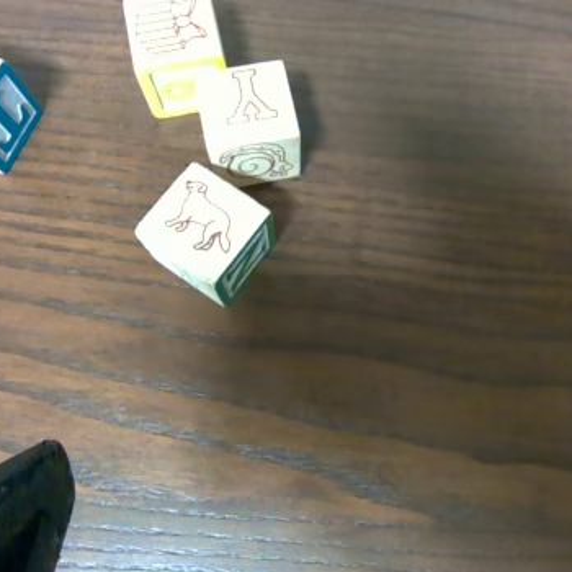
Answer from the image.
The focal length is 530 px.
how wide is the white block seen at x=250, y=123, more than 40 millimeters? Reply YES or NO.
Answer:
NO.
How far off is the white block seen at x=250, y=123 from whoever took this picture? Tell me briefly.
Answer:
The white block seen at x=250, y=123 lies at roughly 167 millimeters from the camera.
